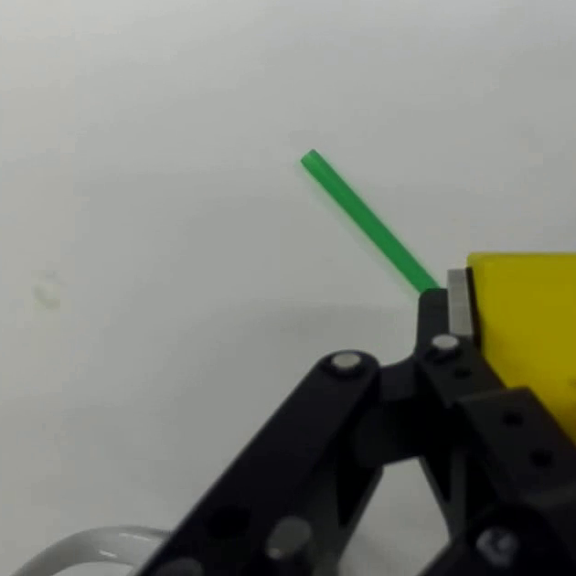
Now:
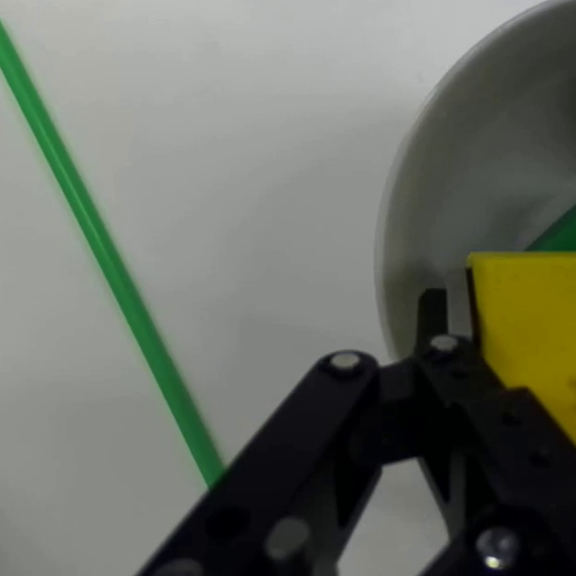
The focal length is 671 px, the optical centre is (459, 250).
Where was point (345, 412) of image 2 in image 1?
on the gripper
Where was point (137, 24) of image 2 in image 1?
[456, 129]
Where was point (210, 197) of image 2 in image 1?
hidden
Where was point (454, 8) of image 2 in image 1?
out of view
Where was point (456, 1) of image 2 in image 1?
out of view
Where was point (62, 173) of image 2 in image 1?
[423, 288]
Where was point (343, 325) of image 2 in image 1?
out of view
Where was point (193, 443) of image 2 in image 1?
out of view
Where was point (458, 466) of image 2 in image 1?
on the gripper
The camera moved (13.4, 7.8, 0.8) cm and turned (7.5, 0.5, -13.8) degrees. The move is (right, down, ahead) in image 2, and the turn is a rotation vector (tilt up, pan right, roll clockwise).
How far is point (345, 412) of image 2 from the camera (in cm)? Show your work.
Same point in image 1: it moves with the camera, so can't triangulate
Depth by eye ≈ 10.6 cm
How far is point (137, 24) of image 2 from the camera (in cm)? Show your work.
Same point in image 1: (456, 129)
Lens distortion: small
Corrected for the turn = (456, 129) rotated by (-7.5, -0.5, 13.8) degrees = (468, 219)
Disparity in x = 468 − 137 = 331 px
Pixels from centre = 468 − 459 = 9 px
Depth = (focal length × move right − pixels from centre × move ahead) / disparity = (671 × 13.4 − 9 × 0.8) / 331 = (8991.4 − 7.2) / 331 = 8984.2 / 331 = 27.1 cm
